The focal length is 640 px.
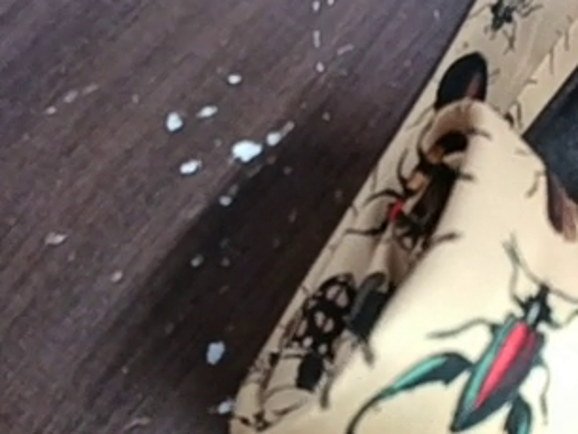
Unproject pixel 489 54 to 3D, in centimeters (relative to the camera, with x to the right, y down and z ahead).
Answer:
(5.0, -4.1, 15.0)

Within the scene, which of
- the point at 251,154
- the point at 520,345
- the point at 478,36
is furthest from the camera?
the point at 478,36

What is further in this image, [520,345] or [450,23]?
[450,23]

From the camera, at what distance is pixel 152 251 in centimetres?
11.5

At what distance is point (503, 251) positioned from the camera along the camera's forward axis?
6.6cm

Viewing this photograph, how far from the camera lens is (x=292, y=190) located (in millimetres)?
126

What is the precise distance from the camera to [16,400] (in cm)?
10.0

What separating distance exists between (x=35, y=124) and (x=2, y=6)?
0.030m

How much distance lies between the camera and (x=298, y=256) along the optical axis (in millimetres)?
122

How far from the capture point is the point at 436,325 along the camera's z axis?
0.202 ft

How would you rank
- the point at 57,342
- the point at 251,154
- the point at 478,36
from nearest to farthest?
1. the point at 57,342
2. the point at 251,154
3. the point at 478,36

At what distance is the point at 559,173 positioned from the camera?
4.42 inches

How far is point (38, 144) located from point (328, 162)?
0.058m

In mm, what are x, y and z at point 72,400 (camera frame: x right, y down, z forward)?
(-37, 32, 103)

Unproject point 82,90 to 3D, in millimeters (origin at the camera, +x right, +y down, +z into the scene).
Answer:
(-41, -25, 121)

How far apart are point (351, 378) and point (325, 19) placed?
101 millimetres

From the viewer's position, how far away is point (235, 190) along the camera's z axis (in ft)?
0.404

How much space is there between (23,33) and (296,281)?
7.6 cm

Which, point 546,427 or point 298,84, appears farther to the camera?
point 298,84

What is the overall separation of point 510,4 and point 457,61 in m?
0.029

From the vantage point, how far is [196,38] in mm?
132

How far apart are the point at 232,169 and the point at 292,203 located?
0.014 meters
